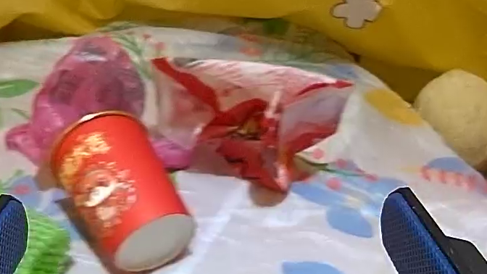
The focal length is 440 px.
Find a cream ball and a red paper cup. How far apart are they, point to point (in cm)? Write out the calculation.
Cream ball: at (464, 115), depth ≈ 46.8 cm
Red paper cup: at (120, 191), depth ≈ 22.5 cm
Offset across the image ≈ 36.0 cm
Depth offset = 46.8 − 22.5 = 24.3 cm
Total distance = √(offset across the image² + depth offset²) = √(36.0² + 24.3²) = 43.4 cm
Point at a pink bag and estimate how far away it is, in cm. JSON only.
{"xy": [88, 90], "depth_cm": 29.3}
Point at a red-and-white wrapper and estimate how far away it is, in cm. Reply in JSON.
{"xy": [247, 115], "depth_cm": 31.3}
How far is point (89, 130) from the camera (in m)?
0.255
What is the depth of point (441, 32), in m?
0.565
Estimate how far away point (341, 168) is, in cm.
35.8
